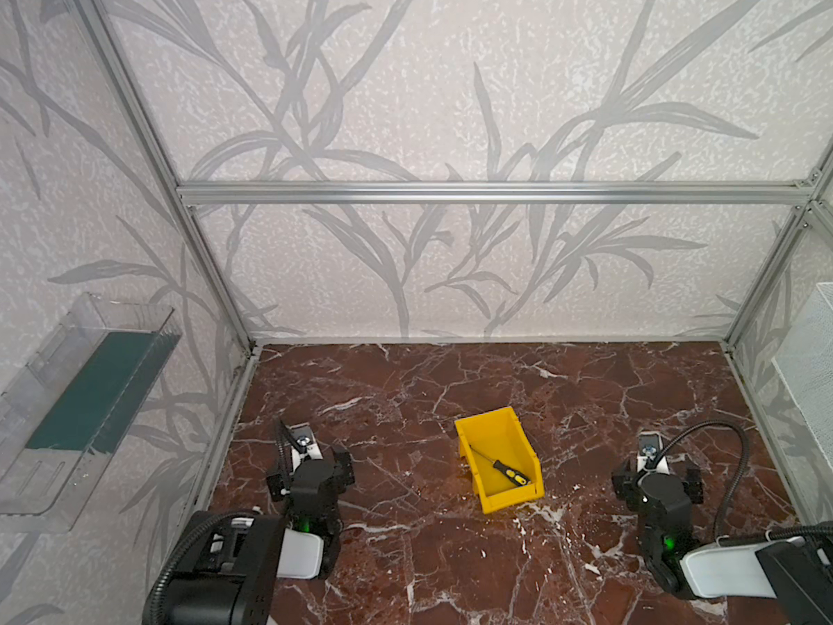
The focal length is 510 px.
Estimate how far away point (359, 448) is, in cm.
104.6
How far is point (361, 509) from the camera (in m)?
0.960
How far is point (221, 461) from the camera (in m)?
1.035
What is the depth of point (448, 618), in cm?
83.9
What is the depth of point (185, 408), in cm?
102.9
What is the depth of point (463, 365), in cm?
120.0
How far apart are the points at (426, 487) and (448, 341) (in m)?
0.404
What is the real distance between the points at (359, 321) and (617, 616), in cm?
84.1
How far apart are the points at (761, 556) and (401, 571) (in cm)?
57.2
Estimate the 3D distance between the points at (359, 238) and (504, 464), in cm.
55.0
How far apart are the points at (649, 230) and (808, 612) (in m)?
0.797
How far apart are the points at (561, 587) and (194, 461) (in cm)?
77.4
